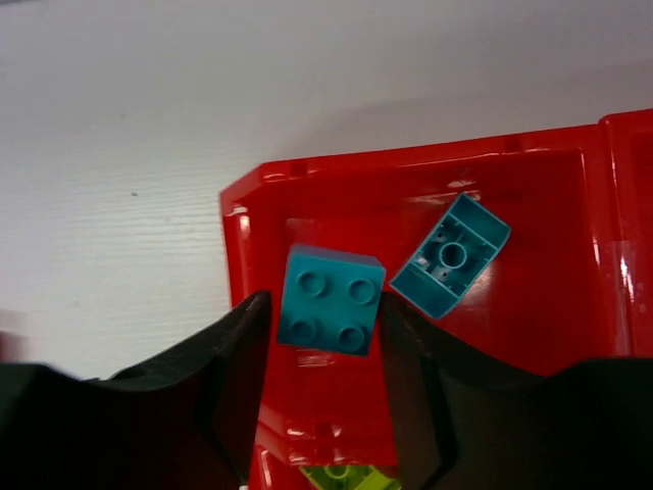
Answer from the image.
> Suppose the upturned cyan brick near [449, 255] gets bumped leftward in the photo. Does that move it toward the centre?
yes
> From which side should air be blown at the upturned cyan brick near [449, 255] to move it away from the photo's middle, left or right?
left
